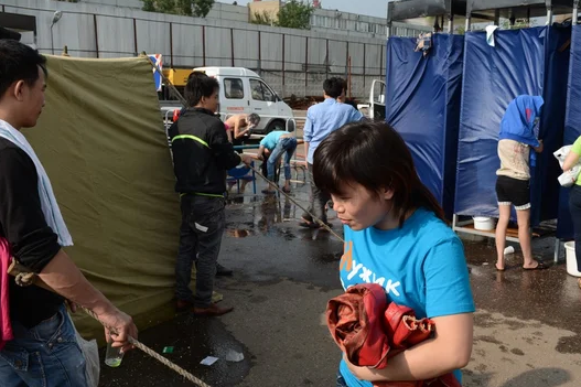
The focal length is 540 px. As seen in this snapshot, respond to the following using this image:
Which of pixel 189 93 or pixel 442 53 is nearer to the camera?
pixel 189 93

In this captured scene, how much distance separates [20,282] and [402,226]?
4.36 feet

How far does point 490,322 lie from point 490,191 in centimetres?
233

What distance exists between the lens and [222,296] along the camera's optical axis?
4980 mm

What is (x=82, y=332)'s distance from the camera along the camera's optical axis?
3843 millimetres

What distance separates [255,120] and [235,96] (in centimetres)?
689

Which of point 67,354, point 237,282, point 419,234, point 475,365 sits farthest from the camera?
point 237,282

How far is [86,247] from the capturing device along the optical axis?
152 inches

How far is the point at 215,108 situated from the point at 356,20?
2262 inches

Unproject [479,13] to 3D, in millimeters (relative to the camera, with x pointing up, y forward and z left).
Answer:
(2392, 7113, -2509)

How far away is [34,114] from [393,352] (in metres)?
1.54

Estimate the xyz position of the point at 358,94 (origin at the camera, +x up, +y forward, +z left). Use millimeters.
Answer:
(6877, 37294, -4738)

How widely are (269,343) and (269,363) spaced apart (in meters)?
0.30

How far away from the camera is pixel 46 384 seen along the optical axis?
201 centimetres

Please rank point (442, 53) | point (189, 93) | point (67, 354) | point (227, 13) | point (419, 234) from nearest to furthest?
point (419, 234), point (67, 354), point (189, 93), point (442, 53), point (227, 13)

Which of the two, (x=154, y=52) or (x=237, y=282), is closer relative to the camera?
(x=237, y=282)

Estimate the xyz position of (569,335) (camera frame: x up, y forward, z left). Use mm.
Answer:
(-1134, 4296, -2225)

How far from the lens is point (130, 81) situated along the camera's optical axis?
4.39 meters

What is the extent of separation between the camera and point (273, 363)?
3.86 m

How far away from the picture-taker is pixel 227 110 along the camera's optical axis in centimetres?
1668

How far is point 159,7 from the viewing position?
3811cm

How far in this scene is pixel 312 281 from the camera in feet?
18.1

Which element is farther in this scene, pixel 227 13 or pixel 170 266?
pixel 227 13
